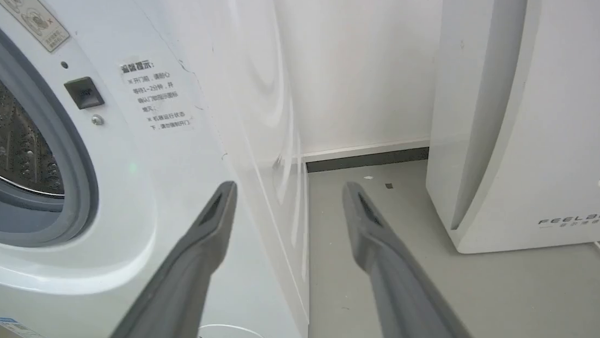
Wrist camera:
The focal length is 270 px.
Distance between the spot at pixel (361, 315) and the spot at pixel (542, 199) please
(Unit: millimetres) approx. 359 millimetres
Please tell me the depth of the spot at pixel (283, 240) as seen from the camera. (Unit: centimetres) approx. 35.0 centimetres
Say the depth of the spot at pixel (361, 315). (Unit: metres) approx. 0.497 metres
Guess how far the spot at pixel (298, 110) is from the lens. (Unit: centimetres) approx. 72.5 centimetres
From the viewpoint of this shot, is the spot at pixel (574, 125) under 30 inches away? yes
